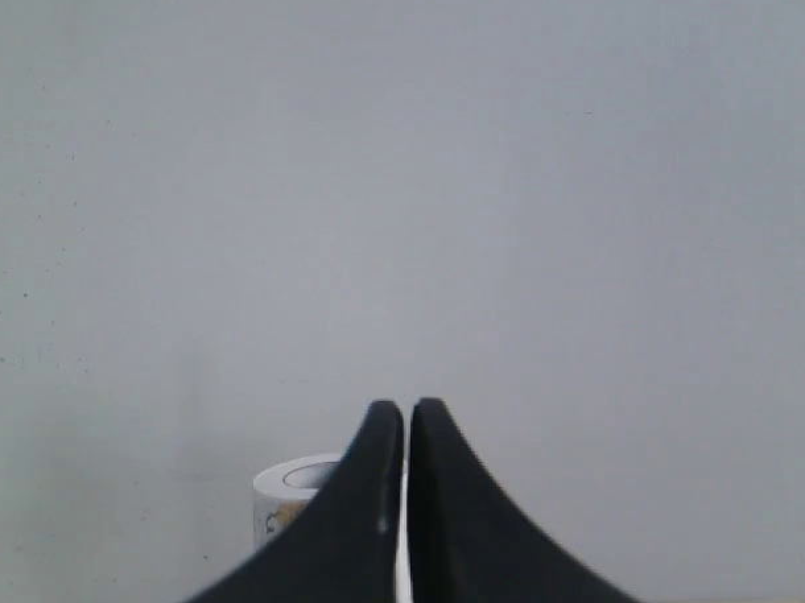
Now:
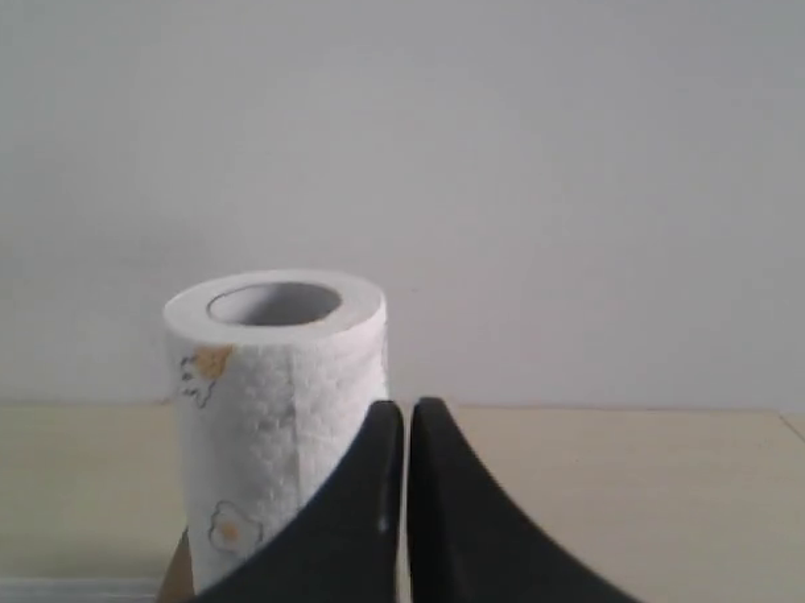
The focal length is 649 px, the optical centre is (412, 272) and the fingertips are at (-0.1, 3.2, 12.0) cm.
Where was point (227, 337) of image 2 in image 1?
[302, 495]
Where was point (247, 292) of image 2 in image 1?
[312, 469]
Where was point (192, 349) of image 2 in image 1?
[275, 506]
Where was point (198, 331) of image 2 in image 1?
[279, 493]
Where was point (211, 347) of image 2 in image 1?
[290, 503]
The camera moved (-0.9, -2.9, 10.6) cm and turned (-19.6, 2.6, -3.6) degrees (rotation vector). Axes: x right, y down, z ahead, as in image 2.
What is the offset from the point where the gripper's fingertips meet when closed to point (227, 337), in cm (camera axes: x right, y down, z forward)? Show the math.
Same point in image 1: (302, 495)
Lens distortion: small
Without the rotation = (302, 495) rotated by (19.6, -2.6, 3.6) degrees = (271, 258)
Disparity in y = 258 - 337 = -79 px
Pixels from centre = 258 - 272 = -14 px
Depth = (focal length * move down - pixels from centre * move ahead) / disparity = (649 * (-2.9) - (-14) * 10.6) / (-79) = (-1882.1 - (-148.4)) / (-79) = -1733.7 / (-79) = 21.9 cm
Right of the camera = (x - centre x) * depth / focal length = (227 - 412) * 21.9 / 649 = -6.2 cm
Down from the camera = (y - centre y) * depth / focal length = (337 - 272) * 21.9 / 649 = 2.2 cm
From the fingertips = (right, down, depth) - fingertips = (-6.2, 2.2, 21.9) - (-0.1, 3.2, 12.0) = (-6.1, -1.0, 9.9) cm
Would closing now pinch that exact spot? no
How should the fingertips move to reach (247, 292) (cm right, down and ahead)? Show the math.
Same point in image 1: (312, 469)
Lens distortion: small
Without the rotation = (312, 469) rotated by (19.6, -2.6, 3.6) degrees = (281, 235)
Disparity in y = 235 - 292 = -57 px
Pixels from centre = 235 - 272 = -37 px
Depth = (focal length * move down - pixels from centre * move ahead) / disparity = (649 * (-2.9) - (-37) * 10.6) / (-57) = (-1882.1 - (-392.2)) / (-57) = -1489.9 / (-57) = 26.1 cm
Right of the camera = (x - centre x) * depth / focal length = (247 - 412) * 26.1 / 649 = -6.6 cm
Down from the camera = (y - centre y) * depth / focal length = (292 - 272) * 26.1 / 649 = 0.8 cm
From the fingertips = (right, down, depth) - fingertips = (-6.6, 0.8, 26.1) - (-0.1, 3.2, 12.0) = (-6.5, -2.4, 14.1) cm
Would closing now pinch that exact spot? no
